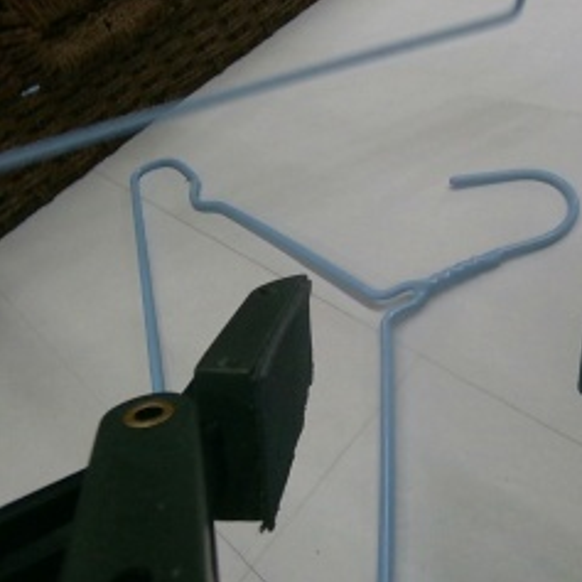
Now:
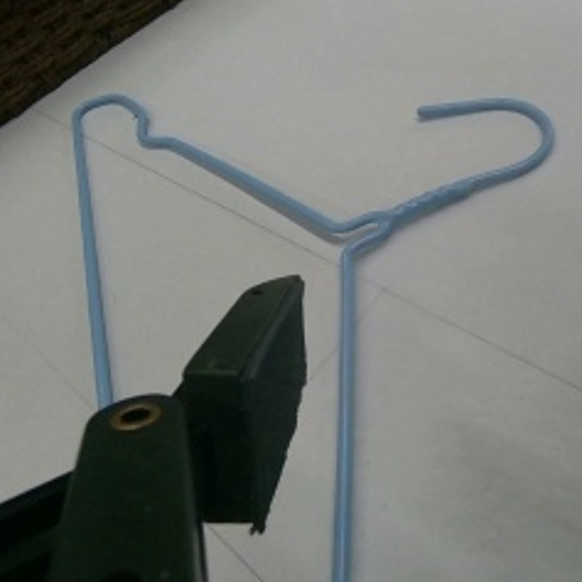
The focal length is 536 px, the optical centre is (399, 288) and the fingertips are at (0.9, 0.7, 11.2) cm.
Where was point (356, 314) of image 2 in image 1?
[396, 379]
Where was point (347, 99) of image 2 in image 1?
[384, 168]
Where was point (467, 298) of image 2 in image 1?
[498, 365]
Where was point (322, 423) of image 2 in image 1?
[365, 482]
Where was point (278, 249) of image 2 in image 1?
[322, 313]
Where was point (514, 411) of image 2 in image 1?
[542, 477]
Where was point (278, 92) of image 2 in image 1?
[320, 159]
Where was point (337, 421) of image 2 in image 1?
[379, 481]
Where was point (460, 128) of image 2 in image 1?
[490, 198]
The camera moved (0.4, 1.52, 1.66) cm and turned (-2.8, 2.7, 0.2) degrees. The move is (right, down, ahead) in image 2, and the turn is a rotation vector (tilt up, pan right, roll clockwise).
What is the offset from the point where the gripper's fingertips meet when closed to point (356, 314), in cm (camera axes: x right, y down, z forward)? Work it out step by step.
In image 1: (396, 379)
Lens distortion: small
With the camera's turn undone = (396, 379) rotated by (2.8, -2.7, -0.2) degrees = (371, 352)
Shift in y = 352 − 314 = 38 px
Pixels from centre = 352 − 288 = 64 px
Depth = (focal length × move down − pixels from centre × move ahead) / shift = (536 × 1.52 − 64 × 1.66) / 38 = (814.72 − 106.24) / 38 = 708.48 / 38 = 18.6 cm
Right of the camera = (x − centre x) × depth / focal length = (356 − 399) × 18.6 / 536 = -1.5 cm
Down from the camera = (y − centre y) × depth / focal length = (314 − 288) × 18.6 / 536 = 0.9 cm
Offset = (right, down, depth) − fingertips = (-1.5, 0.9, 18.6) − (0.9, 0.7, 11.2) = (-2.4, 0.2, 7.4) cm
Is that point where the fingertips would close? no
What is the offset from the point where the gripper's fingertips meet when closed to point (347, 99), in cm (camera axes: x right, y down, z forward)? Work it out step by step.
In image 1: (384, 168)
Lens distortion: small
With the camera's turn undone = (384, 168) rotated by (2.8, -2.7, -0.2) degrees = (358, 140)
Shift in y = 140 − 99 = 41 px
Pixels from centre = 140 − 288 = -148 px
Depth = (focal length × move down − pixels from centre × move ahead) / shift = (536 × 1.52 − (-148) × 1.66) / 41 = (814.72 − (-245.68)) / 41 = 1060.4 / 41 = 25.9 cm
Right of the camera = (x − centre x) × depth / focal length = (347 − 399) × 25.9 / 536 = -2.5 cm
Down from the camera = (y − centre y) × depth / focal length = (99 − 288) × 25.9 / 536 = -9.1 cm
Offset = (right, down, depth) − fingertips = (-2.5, -9.1, 25.9) − (0.9, 0.7, 11.2) = (-3.4, -9.8, 14.7) cm
Is that point where the fingertips would close? no
